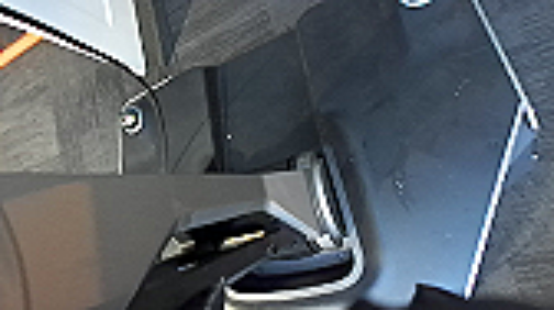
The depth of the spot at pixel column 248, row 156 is 49.4 cm.
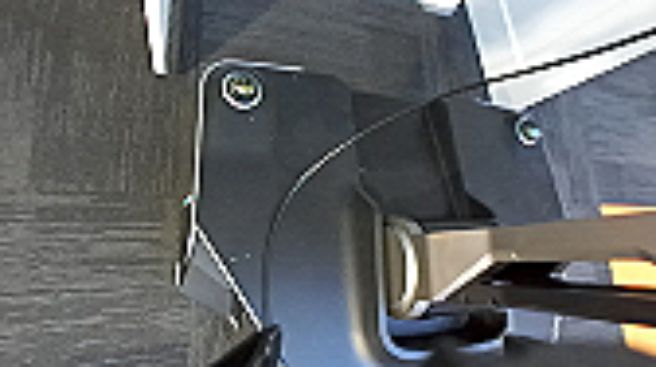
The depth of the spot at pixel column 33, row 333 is 57.2 cm.
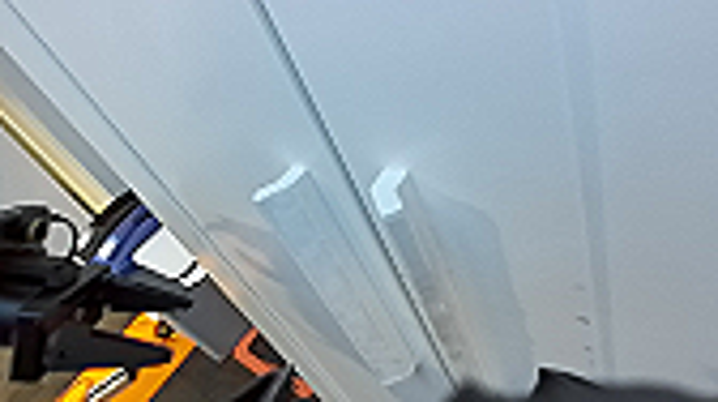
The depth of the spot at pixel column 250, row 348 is 153.2 cm.
